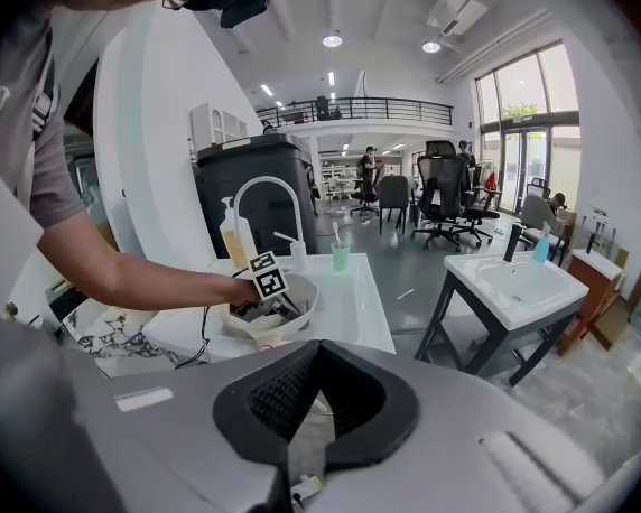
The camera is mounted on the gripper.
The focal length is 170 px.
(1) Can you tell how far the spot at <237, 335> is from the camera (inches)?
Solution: 16.0in
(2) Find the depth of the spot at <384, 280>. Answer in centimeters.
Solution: 140.4cm
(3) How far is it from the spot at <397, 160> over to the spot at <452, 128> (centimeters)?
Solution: 228.1cm
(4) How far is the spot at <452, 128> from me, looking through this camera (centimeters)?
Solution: 395.2cm
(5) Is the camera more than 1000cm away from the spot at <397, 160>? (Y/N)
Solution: N
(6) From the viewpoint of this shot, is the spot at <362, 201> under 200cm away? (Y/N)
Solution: N
